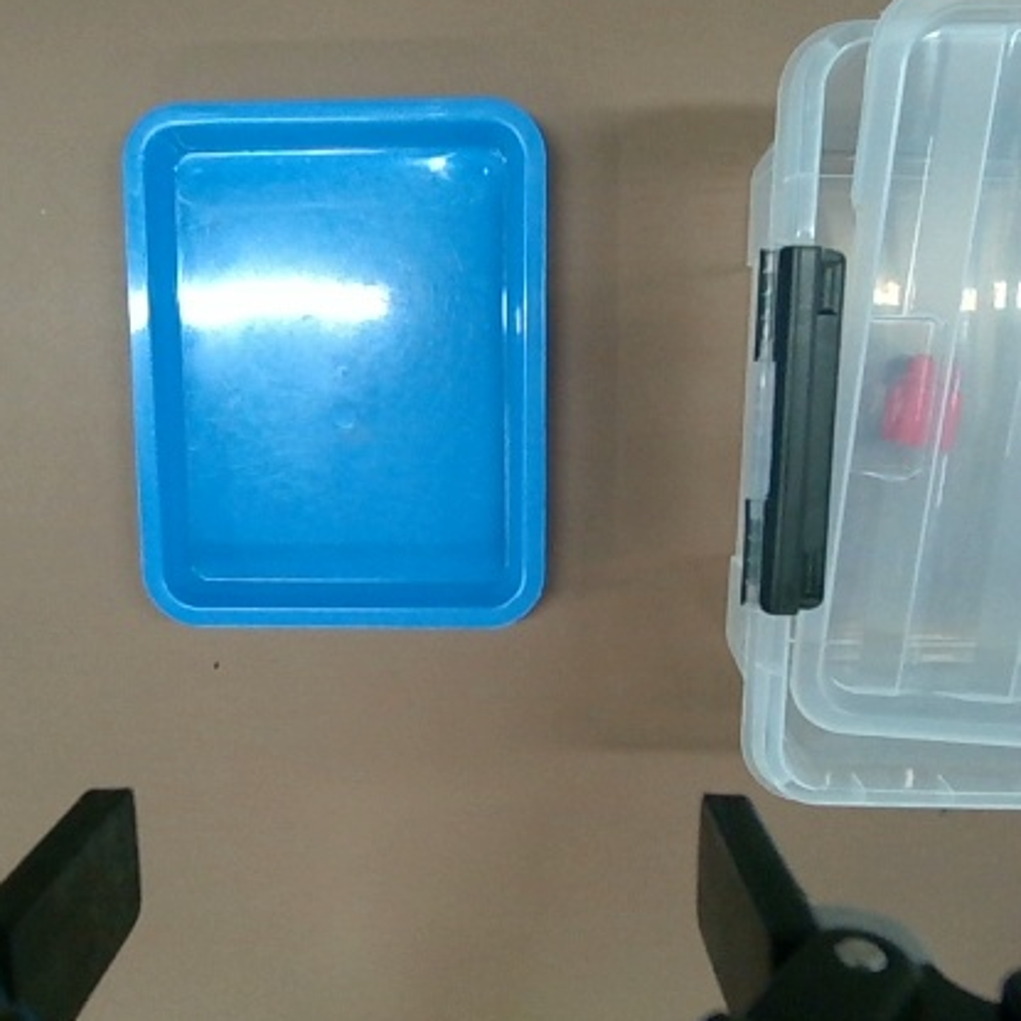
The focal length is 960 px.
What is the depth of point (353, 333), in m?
0.628
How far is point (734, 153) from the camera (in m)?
0.606
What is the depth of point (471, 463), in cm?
63.8
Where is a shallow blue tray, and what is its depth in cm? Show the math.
Pixel: (335, 259)
Opposite edges: (334, 104), (334, 623)
Size in the image = 623 - 104 = 519 px
Actual size: about 32.7 cm
Distance from the camera = focal length * actual size / size in the image = 960 * 32.7 / 519 = 60.5 cm
